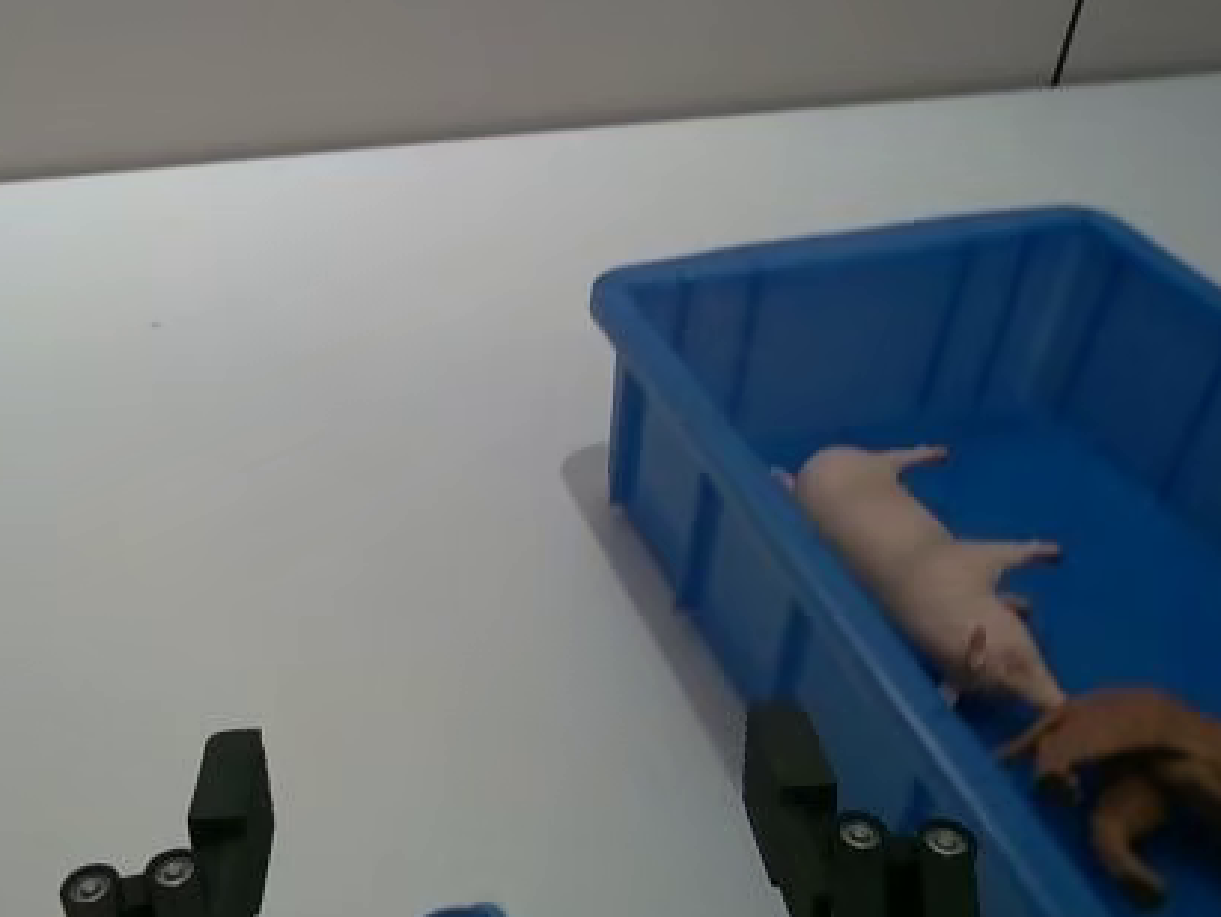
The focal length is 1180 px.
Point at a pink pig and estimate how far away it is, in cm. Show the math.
Location: (936, 585)
Edge pixels: (854, 446), (1044, 660)
Apparent size = sqrt((1044 - 854)^2 + (660 - 446)^2) = 286 px
Real size: about 7.3 cm
Depth = focal length * real size / apparent size = 1180 * 7.3 / 286 = 30.1 cm
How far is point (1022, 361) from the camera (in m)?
0.387
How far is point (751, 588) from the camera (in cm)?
27.9
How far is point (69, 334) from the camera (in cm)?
41.6
